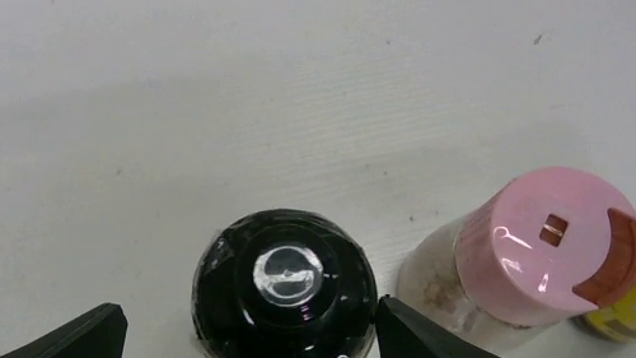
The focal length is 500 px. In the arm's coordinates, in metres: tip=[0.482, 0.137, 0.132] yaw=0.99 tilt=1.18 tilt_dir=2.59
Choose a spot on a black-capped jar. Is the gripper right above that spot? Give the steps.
Black-capped jar: at (284, 287)
Spot straight below the gripper: (248, 312)
Gap right in the image ≈ 0.011 m
Gap up in the image ≈ 0.003 m
Image right, in the arm's axes = (cos(yaw), sin(yaw)) = (cos(0.99), sin(0.99)) = (0.549, 0.836)
Image up, in the arm's axes = (-sin(yaw), cos(yaw)) = (-0.836, 0.549)
Move = gap right * image right + gap up * image up = 0.011 * (0.549, 0.836) + 0.003 * (-0.836, 0.549) = (0.004, 0.011) m
Target = tip + move = (0.482, 0.137) + (0.004, 0.011) = (0.486, 0.148) m
Distance to move = sqrt(0.004^2 + 0.011^2) = 0.012 m
Lined up (within 0.02 m)? 0.012 < 0.02, so yes
